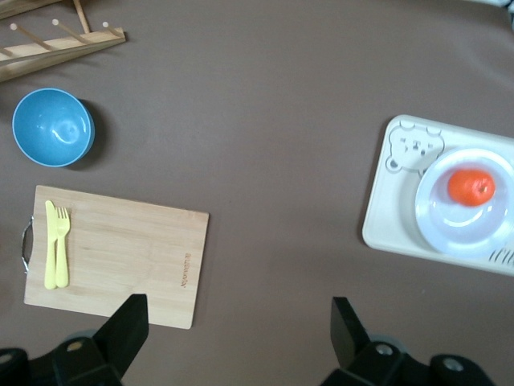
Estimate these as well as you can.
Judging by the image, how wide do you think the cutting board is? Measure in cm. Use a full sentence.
Width-wise, the cutting board comes in at 32.7 cm.
